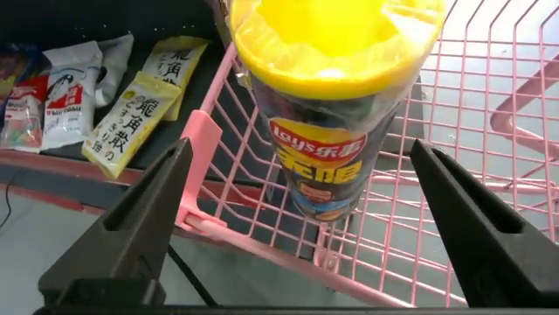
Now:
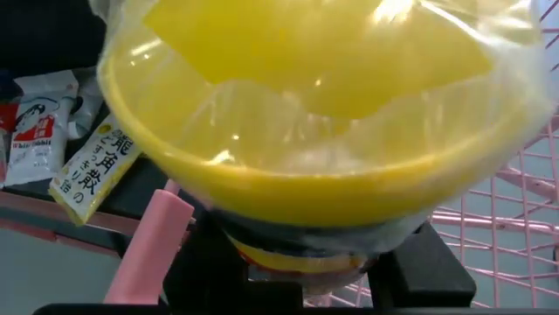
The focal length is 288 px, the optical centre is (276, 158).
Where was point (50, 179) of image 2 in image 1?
[82, 142]
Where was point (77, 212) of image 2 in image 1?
[109, 168]
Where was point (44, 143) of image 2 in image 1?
[75, 109]
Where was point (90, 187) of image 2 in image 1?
[119, 146]
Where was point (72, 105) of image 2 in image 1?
[98, 74]
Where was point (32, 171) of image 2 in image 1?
[65, 135]
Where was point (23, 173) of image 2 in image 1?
[57, 138]
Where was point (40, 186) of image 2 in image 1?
[73, 150]
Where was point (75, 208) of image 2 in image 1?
[107, 165]
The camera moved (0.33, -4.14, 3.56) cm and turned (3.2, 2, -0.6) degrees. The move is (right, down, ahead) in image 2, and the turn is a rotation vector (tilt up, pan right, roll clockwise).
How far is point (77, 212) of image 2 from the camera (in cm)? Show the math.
Same point in image 1: (109, 168)
Lens distortion: small
With the camera's turn undone = (109, 168) rotated by (-3.2, -2, 0.6) degrees = (94, 183)
Disparity in y = 183 − 212 = -29 px
Pixels from centre = 183 − 158 = 25 px
Depth = (focal length × move down − pixels from centre × move ahead) / disparity = (288 × (-4.14) − 25 × 3.56) / (-29) = (-1192.32 − 89) / (-29) = -1281.32 / (-29) = 44.2 cm
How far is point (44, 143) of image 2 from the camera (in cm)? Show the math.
Same point in image 1: (75, 109)
Lens distortion: small
With the camera's turn undone = (75, 109) rotated by (-3.2, -2, 0.6) degrees = (62, 122)
Disparity in y = 122 − 143 = -21 px
Pixels from centre = 122 − 158 = -36 px
Depth = (focal length × move down − pixels from centre × move ahead) / disparity = (288 × (-4.14) − (-36) × 3.56) / (-21) = (-1192.32 − (-128.16)) / (-21) = -1064.16 / (-21) = 50.7 cm
